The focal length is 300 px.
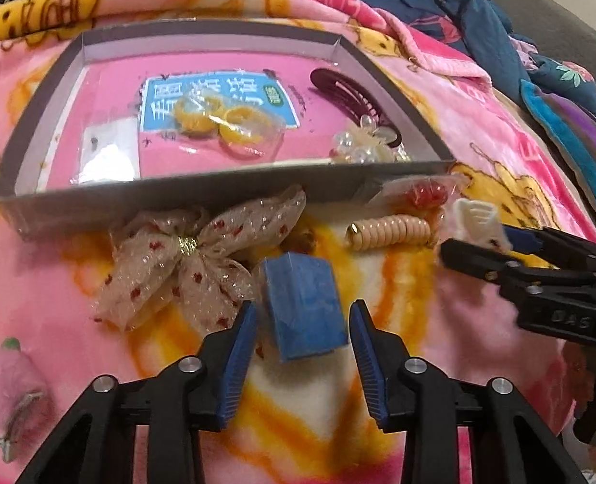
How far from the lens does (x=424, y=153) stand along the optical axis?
229mm

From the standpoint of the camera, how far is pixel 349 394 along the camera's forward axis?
0.416 feet

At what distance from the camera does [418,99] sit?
1.055 feet

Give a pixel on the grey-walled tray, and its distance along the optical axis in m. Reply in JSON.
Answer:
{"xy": [187, 194], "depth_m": 0.132}

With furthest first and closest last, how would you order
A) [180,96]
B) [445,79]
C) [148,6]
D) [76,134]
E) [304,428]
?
1. [445,79]
2. [148,6]
3. [180,96]
4. [76,134]
5. [304,428]

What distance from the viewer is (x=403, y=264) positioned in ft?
0.585

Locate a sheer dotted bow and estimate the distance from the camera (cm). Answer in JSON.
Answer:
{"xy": [187, 254], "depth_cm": 12.6}

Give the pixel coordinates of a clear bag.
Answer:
[226, 125]

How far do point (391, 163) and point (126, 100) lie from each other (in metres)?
0.207

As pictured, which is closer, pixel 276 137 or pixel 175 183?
pixel 175 183

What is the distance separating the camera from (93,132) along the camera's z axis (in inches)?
6.00

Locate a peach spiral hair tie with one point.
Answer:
(391, 231)

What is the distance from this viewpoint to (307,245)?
16.5 centimetres

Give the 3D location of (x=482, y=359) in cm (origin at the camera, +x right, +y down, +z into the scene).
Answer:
(11.8, 7.6, 15.3)

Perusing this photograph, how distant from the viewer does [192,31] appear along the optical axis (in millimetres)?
238

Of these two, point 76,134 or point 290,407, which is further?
point 76,134

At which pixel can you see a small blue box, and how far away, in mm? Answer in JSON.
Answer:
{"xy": [305, 310], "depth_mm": 105}

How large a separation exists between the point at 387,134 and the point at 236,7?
1.050 ft

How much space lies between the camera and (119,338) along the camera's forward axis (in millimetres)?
112

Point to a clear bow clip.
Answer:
(363, 149)

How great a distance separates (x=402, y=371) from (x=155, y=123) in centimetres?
20.8

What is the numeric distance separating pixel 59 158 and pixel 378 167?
21.1 cm

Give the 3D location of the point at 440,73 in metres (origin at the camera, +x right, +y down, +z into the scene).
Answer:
(0.253, -0.298, 0.419)
